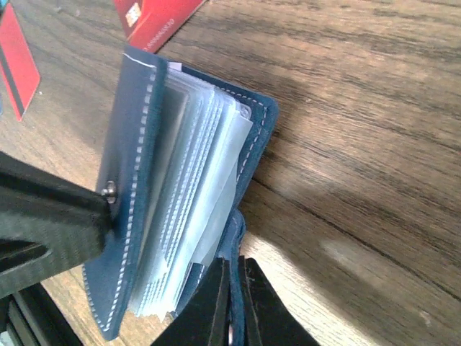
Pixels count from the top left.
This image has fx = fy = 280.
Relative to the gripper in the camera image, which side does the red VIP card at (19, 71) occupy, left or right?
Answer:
left
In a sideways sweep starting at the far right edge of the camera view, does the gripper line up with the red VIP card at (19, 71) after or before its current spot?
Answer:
after
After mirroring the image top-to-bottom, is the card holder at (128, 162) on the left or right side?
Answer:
left
